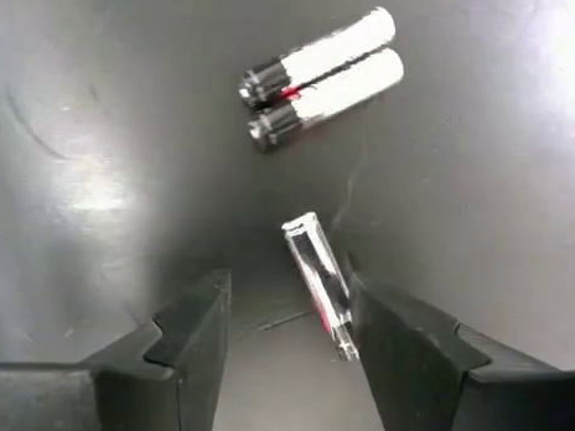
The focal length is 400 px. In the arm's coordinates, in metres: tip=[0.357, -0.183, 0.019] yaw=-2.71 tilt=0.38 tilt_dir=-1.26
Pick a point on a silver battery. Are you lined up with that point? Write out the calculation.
Silver battery: at (310, 249)
Going straight down, the gripper lands at: (286, 286)
Offset right in the picture ≈ 0.006 m
Offset up in the picture ≈ 0.011 m
Picture right, in the arm's axes = (cos(yaw), sin(yaw)) = (cos(-2.71), sin(-2.71)) = (-0.908, -0.418)
Picture up, in the arm's axes = (-sin(yaw), cos(yaw)) = (0.418, -0.908)
Move = offset right × picture right + offset up × picture up = 0.006 × (-0.908, -0.418) + 0.011 × (0.418, -0.908) = (-0.001, -0.012) m
Target = tip + move = (0.357, -0.183) + (-0.001, -0.012) = (0.356, -0.195) m
Length of the move = √((-0.001)² + (-0.012)²) = 0.012 m
Lined up (within 0.02 m)? 0.012 < 0.02, so yes
